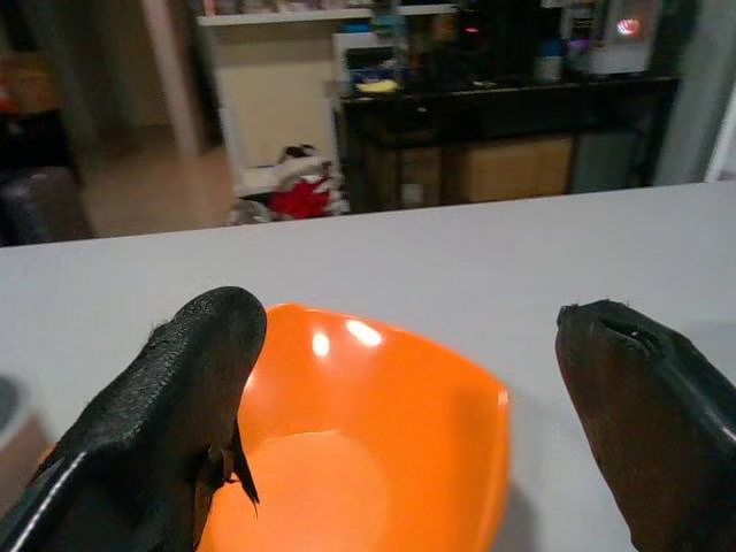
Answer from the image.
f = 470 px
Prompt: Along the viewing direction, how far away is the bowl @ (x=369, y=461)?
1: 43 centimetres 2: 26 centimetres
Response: 2

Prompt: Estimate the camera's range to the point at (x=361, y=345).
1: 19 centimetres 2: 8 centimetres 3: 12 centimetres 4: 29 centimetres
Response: 4

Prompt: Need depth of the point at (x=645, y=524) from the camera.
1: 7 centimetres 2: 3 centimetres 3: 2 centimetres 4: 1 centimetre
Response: 1

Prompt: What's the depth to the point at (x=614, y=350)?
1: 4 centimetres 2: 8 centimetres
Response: 2

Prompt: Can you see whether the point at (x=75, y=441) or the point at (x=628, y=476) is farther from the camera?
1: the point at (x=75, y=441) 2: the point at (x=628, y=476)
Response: 2

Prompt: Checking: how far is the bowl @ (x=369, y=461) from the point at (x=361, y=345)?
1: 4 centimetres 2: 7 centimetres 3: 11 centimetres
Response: 2

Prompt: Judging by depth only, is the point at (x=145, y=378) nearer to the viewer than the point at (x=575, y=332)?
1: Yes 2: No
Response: 1

